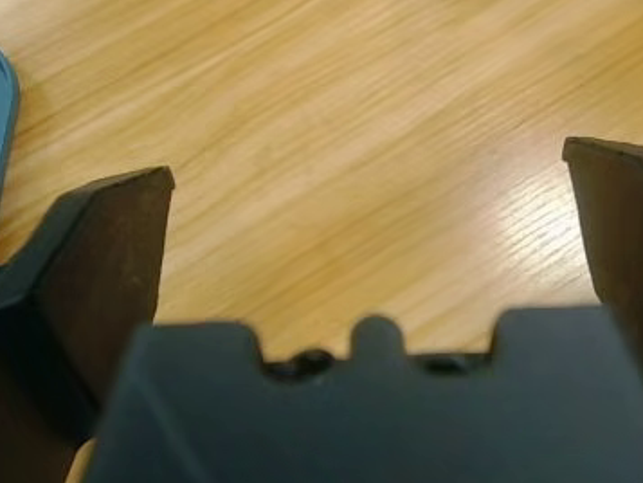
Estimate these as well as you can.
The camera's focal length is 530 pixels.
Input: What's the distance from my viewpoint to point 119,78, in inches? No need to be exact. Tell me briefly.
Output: About 12 inches from the camera.
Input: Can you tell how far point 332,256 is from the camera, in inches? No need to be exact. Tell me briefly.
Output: I'd estimate 11 inches.
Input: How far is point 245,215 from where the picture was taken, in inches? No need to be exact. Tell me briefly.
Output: Close to 12 inches.
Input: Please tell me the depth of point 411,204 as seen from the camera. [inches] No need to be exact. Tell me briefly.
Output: Its depth is about 11 inches.
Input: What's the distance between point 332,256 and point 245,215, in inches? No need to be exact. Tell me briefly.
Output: 2 inches
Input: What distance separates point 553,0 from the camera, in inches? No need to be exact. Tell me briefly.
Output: 12 inches.
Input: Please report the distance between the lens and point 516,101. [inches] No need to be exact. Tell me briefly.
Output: I'd say 12 inches.
